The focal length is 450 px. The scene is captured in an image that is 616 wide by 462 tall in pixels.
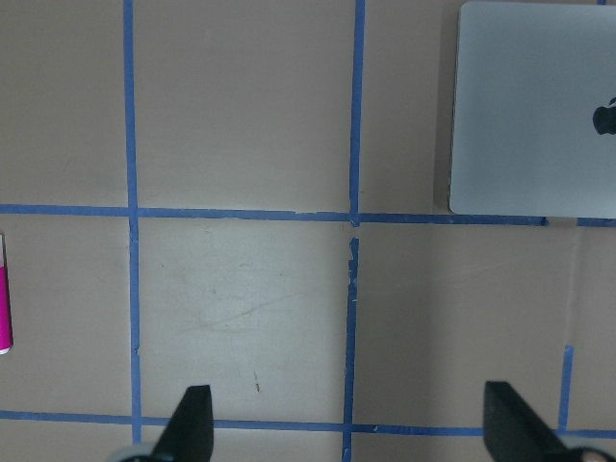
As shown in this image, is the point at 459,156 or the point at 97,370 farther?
the point at 97,370

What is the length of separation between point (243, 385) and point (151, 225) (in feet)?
0.675

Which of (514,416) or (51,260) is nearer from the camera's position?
(514,416)

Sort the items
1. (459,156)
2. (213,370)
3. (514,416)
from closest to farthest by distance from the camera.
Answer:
(514,416) → (459,156) → (213,370)

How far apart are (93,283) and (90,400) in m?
0.138

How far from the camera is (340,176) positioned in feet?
1.556

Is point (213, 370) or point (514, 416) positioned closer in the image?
point (514, 416)

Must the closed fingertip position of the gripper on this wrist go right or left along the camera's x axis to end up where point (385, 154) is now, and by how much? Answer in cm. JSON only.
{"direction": "right", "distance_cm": 6.6}

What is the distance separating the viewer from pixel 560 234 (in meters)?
0.478

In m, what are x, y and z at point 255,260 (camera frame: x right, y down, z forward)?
(-0.062, 0.033, 0.486)

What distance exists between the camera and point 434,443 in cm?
50.5

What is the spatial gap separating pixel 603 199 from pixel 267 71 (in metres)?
0.378

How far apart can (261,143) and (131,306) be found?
231 mm

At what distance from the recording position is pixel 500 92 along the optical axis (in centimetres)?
45.6

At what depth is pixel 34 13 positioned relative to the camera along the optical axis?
0.461 m

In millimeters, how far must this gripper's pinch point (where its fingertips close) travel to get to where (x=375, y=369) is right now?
356

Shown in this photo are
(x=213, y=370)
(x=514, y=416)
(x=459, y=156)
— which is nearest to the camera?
(x=514, y=416)

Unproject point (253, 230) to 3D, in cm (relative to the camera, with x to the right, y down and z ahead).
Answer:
(-6.4, 0.0, 48.3)

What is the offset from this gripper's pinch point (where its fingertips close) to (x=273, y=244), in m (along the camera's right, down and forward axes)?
(-0.054, -0.042, 0.323)

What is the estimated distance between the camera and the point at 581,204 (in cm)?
46.9

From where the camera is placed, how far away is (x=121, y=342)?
0.500 meters

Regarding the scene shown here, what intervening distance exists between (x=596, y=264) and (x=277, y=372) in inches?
14.52

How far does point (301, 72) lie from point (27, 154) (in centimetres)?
30.8

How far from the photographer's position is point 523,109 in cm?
45.7

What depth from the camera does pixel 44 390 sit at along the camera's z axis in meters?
0.508

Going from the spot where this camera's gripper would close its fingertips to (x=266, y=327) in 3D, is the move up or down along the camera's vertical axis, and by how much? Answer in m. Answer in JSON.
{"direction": "down", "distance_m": 0.050}

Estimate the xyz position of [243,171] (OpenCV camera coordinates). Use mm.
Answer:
(-74, -62, 476)
